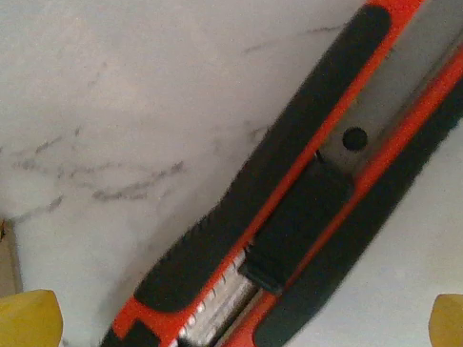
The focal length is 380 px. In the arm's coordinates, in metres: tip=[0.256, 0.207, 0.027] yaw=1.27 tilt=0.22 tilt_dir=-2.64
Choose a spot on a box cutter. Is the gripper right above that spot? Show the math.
Box cutter: pixel (251, 274)
Spot straight below the gripper: (247, 305)
Offset right in the picture ≈ 0.002 m
Offset up in the picture ≈ 0.012 m
Picture right, in the arm's axes = (cos(yaw), sin(yaw)) = (cos(1.27), sin(1.27)) = (0.296, 0.955)
Picture up, in the arm's axes = (-sin(yaw), cos(yaw)) = (-0.955, 0.296)
Move = offset right * picture right + offset up * picture up = 0.002 * (0.296, 0.955) + 0.012 * (-0.955, 0.296) = (-0.011, 0.005) m
Target = tip + move = (0.256, 0.207) + (-0.011, 0.005) = (0.245, 0.212) m
Distance to move = sqrt((-0.011)^2 + 0.005^2) = 0.012 m
Lined up (within 0.02 m)? 0.012 < 0.02, so yes
